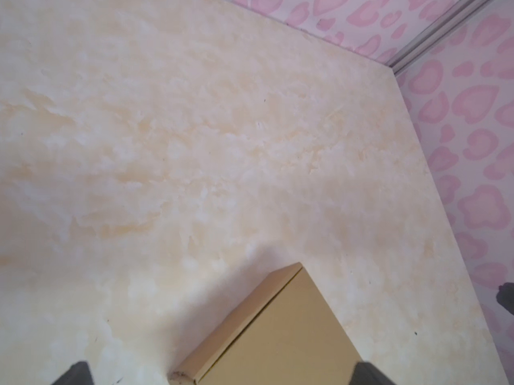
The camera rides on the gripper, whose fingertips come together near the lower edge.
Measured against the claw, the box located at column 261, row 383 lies right.
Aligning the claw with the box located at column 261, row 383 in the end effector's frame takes 36 mm to the right and 124 mm down.
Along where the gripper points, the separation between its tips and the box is 83 mm.
